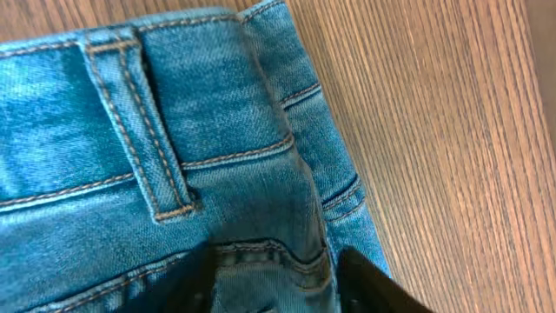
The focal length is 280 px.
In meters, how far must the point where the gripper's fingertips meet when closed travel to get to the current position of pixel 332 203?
0.034

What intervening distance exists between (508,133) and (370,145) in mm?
97

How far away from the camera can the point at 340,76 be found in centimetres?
14.6

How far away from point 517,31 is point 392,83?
9.5 centimetres

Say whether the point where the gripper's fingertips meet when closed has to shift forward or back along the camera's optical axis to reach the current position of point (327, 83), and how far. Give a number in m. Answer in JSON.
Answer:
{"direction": "forward", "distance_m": 0.050}

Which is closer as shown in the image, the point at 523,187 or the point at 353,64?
the point at 353,64

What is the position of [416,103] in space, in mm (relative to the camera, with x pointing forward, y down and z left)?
(158, -30, -77)

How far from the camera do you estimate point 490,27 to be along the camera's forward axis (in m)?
0.168

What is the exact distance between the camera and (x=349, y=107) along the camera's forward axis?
0.487 ft

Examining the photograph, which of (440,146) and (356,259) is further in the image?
(440,146)

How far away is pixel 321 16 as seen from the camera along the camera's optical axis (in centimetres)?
14.2

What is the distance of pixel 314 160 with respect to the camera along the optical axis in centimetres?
11.6

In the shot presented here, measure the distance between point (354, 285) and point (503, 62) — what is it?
17.7cm

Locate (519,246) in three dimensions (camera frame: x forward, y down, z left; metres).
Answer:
(0.180, 0.058, -0.156)

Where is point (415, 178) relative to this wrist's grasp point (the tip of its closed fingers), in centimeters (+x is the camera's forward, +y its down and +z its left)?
(6.5, -2.1, -7.9)

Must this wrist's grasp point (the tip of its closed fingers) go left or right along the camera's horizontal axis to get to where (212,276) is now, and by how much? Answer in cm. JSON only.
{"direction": "left", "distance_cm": 2.1}

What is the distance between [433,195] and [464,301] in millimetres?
71

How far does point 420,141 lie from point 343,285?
10.5 centimetres

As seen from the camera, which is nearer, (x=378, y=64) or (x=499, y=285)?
(x=378, y=64)

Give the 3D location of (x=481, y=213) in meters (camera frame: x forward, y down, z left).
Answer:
(0.172, 0.035, -0.125)

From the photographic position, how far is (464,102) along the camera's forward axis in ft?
0.544

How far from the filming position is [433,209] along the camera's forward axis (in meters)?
0.163

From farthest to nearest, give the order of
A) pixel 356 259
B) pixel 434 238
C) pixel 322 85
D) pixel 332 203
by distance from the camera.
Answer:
1. pixel 434 238
2. pixel 322 85
3. pixel 332 203
4. pixel 356 259

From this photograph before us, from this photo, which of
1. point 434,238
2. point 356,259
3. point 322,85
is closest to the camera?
point 356,259

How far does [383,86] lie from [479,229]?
0.108m

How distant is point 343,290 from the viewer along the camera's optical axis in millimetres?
88

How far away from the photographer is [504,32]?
17.0 cm
